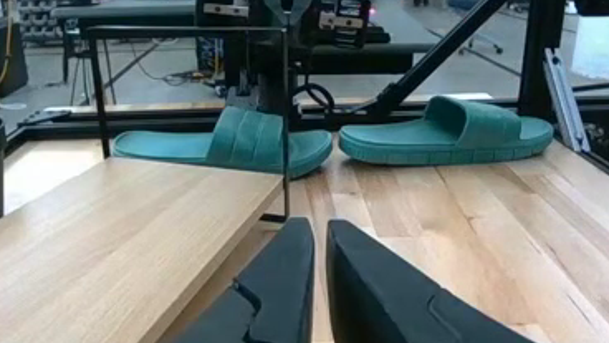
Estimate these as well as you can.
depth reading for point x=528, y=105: 731 millimetres
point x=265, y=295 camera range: 72 millimetres
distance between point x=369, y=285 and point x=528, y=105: 723 millimetres
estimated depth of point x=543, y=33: 699 millimetres
